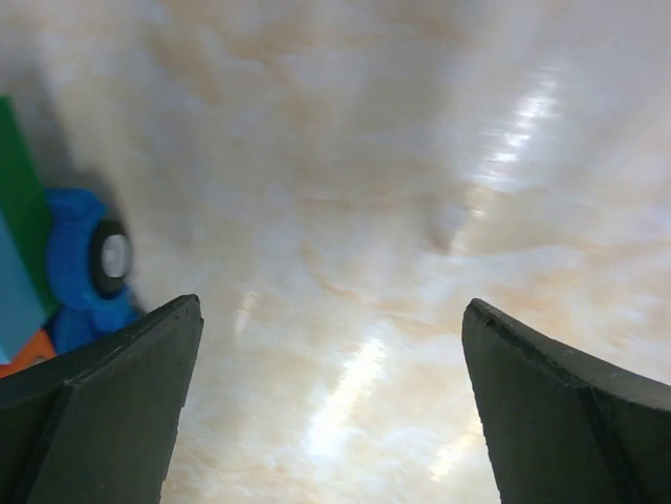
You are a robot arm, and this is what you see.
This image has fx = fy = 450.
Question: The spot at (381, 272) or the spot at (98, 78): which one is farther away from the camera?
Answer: the spot at (381, 272)

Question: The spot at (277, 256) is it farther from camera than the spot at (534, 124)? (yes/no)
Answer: yes

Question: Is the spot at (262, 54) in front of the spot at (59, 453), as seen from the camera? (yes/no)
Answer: no

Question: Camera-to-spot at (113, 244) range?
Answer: 0.153 m

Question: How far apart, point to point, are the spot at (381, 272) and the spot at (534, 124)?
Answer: 0.071 m

